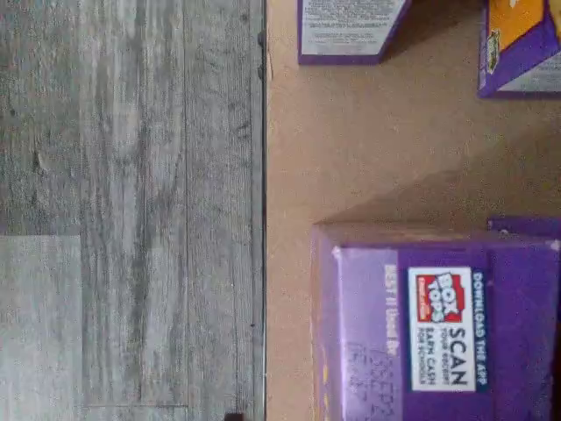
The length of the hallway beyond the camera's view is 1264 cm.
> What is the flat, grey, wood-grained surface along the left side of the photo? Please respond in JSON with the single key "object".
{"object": "floor"}
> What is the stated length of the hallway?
1264 cm
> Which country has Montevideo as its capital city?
Montevideo is the capital city of Uruguay.
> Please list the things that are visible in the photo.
The photo shows several purple packages, a tan board and a grey wood-look floor.
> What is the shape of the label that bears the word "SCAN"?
The label is rectangular.
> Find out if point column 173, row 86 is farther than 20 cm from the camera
yes
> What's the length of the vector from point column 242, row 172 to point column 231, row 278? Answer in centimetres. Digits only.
7.7
